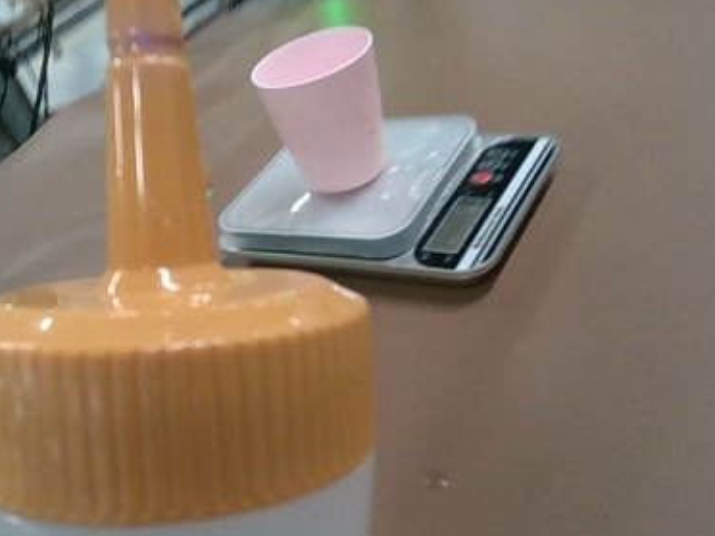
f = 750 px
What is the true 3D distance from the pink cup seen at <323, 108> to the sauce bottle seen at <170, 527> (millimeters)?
Roughly 395 millimeters.

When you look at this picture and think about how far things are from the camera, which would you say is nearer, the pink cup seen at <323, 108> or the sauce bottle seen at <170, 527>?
That would be the sauce bottle.

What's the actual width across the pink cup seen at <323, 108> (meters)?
Around 0.069 meters across.

